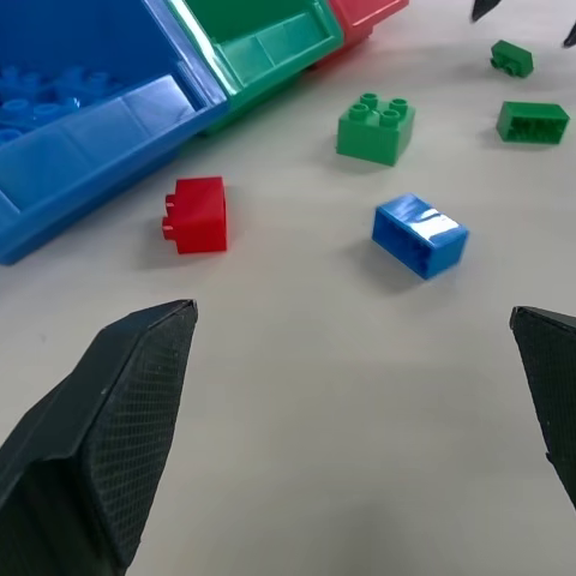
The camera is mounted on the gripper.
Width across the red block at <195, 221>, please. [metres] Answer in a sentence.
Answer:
A gripper closing on the red block at <195, 221> needs an opening of about 0.026 m.
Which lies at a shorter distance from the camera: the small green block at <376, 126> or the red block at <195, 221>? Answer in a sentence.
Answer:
Of the small green block at <376, 126> and the red block at <195, 221>, the one in front from the camera's view is the red block.
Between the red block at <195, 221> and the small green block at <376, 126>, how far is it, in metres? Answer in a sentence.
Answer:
Taking depth into account, the small green block at <376, 126> and the red block at <195, 221> are 0.110 m apart.
